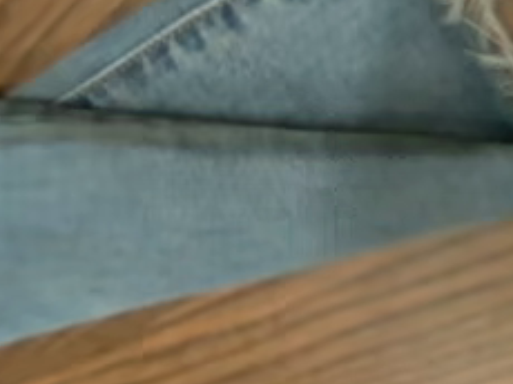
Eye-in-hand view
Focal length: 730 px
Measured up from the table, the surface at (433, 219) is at 0 mm.
